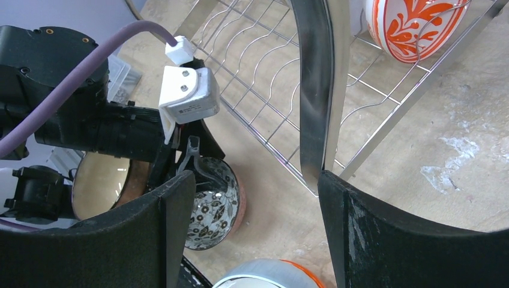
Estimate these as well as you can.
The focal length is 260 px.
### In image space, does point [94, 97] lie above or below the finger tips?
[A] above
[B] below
[A]

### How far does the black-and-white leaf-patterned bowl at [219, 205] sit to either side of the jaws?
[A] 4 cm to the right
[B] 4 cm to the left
[B]

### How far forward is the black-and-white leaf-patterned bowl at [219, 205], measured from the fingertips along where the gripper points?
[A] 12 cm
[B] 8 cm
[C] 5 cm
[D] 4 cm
[C]

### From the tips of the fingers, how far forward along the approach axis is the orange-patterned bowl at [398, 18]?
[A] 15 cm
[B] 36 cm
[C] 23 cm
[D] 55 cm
[A]

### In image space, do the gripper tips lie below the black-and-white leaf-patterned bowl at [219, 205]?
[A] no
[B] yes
[A]

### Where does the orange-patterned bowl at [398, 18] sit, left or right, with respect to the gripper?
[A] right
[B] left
[A]

